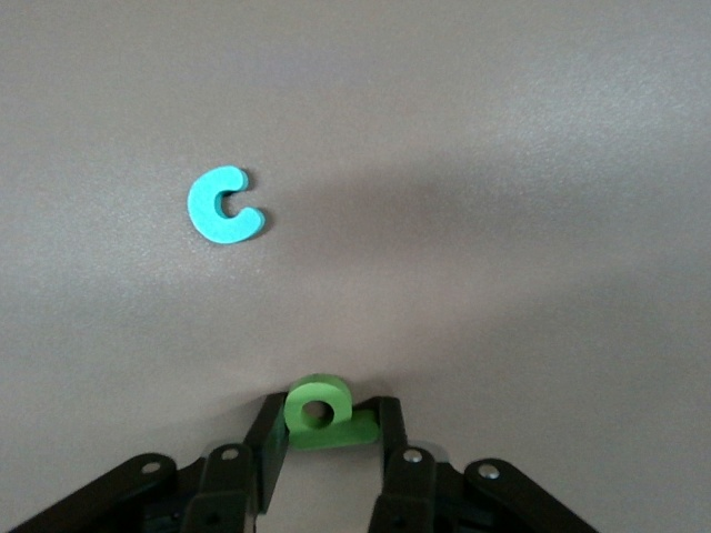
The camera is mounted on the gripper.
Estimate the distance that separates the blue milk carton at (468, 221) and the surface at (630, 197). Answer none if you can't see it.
none

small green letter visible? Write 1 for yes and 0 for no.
1

